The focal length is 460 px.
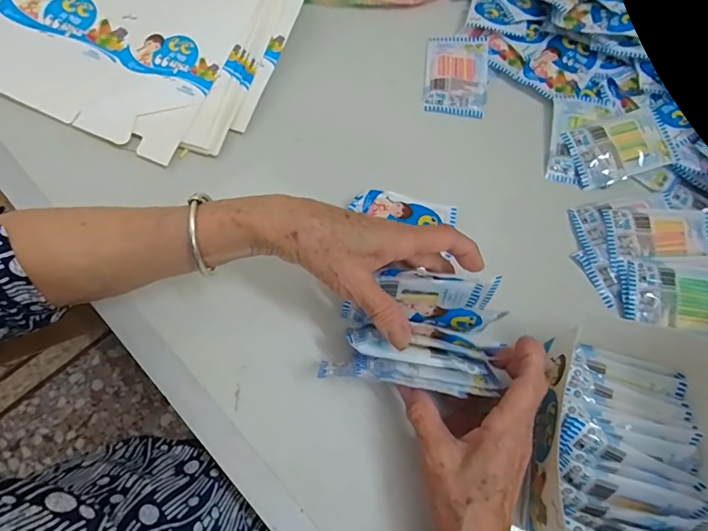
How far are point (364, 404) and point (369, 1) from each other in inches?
17.45

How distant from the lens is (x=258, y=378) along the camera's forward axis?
0.37m

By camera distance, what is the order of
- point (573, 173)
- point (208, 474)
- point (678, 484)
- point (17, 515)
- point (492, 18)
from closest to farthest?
point (17, 515)
point (678, 484)
point (208, 474)
point (573, 173)
point (492, 18)

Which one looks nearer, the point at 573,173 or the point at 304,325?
the point at 304,325

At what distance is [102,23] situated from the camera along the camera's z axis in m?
0.47

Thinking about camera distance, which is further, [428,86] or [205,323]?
[428,86]

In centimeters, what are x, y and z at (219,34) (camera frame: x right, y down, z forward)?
(-13.3, -22.9, 45.2)

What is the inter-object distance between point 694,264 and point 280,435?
0.39 metres

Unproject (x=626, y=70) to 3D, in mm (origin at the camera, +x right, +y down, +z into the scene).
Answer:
(292, -209, 490)

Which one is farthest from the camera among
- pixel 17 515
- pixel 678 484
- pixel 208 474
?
pixel 208 474

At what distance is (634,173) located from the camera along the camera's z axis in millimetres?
452

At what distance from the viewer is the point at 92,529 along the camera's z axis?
0.871ft

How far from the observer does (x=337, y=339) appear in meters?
0.38

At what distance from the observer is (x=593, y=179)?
45.3 cm

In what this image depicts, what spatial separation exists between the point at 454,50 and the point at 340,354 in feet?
1.18

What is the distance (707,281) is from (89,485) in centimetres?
55.1

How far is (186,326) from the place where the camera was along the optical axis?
37.4cm

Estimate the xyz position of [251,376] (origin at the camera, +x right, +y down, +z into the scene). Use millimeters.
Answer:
(-82, 89, 366)

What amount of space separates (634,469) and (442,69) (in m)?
0.41

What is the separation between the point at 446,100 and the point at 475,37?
0.316 feet

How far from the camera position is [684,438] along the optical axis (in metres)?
0.32

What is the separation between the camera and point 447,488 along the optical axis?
0.28 metres
